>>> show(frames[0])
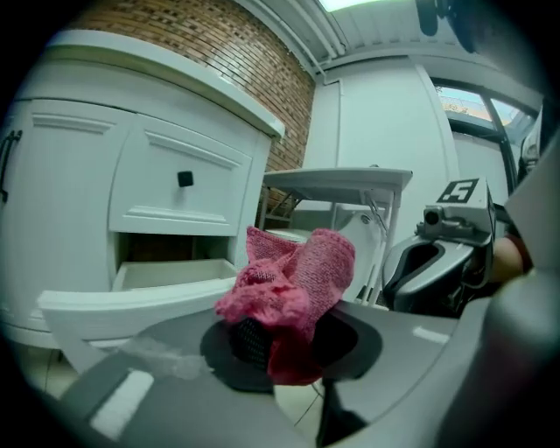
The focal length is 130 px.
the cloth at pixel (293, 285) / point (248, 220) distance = 32.2 centimetres
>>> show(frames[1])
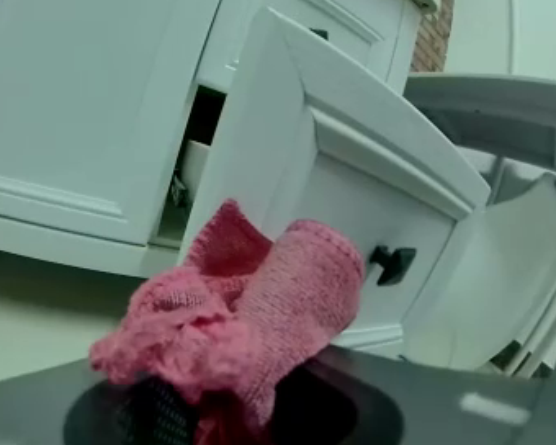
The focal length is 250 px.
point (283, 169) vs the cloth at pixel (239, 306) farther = point (283, 169)
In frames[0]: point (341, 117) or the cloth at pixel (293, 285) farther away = point (341, 117)
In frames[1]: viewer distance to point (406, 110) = 13.6 centimetres
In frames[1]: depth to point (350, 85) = 11.3 centimetres
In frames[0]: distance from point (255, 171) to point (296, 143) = 110.6 centimetres
